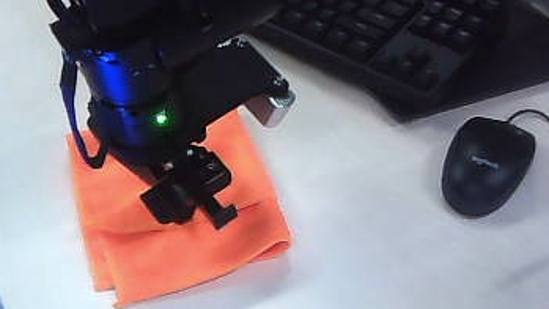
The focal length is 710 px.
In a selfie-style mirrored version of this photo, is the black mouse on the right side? no
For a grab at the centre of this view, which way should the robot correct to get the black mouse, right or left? right
